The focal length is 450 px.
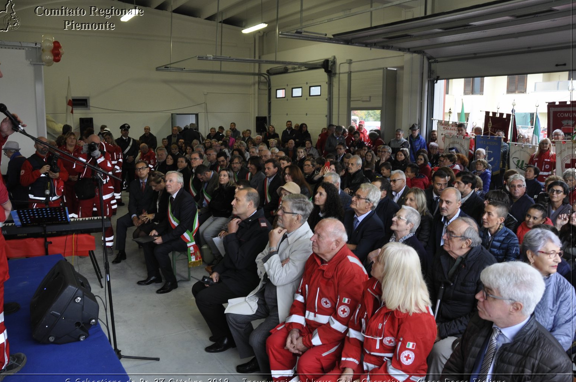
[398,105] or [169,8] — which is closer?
[398,105]

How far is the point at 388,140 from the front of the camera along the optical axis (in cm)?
1227

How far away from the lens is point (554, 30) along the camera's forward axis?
7.55m

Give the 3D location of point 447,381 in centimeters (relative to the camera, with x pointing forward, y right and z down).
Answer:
(213, 77, 91)

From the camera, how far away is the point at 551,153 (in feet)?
24.2

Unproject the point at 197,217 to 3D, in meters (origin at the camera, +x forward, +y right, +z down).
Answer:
(5.17, -1.05, 0.31)

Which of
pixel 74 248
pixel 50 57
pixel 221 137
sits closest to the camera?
pixel 74 248

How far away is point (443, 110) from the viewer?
11.7 m

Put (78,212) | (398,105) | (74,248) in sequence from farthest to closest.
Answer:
(398,105), (78,212), (74,248)

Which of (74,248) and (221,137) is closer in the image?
(74,248)

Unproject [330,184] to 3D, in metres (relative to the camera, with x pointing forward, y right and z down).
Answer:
(4.57, 0.44, -0.07)

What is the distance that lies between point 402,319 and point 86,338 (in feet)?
6.85

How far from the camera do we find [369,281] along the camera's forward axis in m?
2.62

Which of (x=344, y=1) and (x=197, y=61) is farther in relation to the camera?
(x=197, y=61)

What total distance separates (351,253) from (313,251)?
26cm

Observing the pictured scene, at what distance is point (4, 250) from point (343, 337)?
6.59ft

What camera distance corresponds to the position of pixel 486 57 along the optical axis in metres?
9.83

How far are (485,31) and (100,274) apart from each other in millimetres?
7272

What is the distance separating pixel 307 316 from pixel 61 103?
14.6 meters

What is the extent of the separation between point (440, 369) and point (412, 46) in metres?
8.74

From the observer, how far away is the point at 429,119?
37.3 feet

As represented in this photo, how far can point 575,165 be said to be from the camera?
487 centimetres

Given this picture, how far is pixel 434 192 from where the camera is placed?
5.14 m
